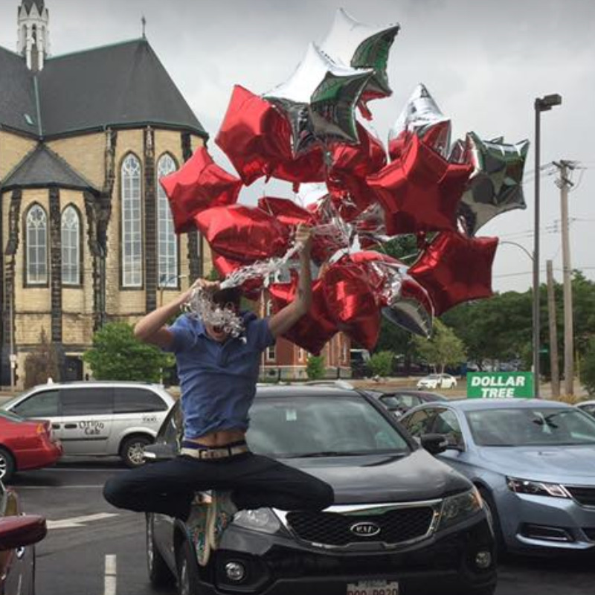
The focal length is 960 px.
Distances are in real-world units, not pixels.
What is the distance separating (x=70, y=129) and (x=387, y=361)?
30.8 meters

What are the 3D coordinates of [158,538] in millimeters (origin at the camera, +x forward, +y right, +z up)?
(7035, -1022, -1764)

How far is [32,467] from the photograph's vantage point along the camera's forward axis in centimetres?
1474

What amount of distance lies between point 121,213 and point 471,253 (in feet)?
218

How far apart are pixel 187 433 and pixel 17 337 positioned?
66.3 m

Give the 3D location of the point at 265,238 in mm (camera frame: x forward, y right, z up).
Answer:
(4418, -145, 272)

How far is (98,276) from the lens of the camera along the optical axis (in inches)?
2736

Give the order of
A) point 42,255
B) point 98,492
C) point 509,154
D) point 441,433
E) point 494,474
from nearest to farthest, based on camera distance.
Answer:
1. point 509,154
2. point 494,474
3. point 441,433
4. point 98,492
5. point 42,255

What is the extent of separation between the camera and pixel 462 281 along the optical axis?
463 centimetres

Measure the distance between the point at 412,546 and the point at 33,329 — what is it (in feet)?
214

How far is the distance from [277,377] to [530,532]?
66.1 meters

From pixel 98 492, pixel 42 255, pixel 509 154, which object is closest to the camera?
pixel 509 154

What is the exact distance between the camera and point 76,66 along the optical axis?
7781cm

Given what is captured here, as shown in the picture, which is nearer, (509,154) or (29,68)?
(509,154)

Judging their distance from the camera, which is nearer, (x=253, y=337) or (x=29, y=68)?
(x=253, y=337)

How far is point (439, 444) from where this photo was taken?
7008 millimetres

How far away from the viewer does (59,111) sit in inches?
2953

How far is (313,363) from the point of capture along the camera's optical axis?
6469cm

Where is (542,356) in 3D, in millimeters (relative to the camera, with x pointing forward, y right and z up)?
(56969, 14546, -3509)

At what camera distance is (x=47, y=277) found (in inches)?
2687

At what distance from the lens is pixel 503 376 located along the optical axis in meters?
24.6

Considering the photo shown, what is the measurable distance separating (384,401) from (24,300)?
50.4m

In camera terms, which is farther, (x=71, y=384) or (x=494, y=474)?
(x=71, y=384)
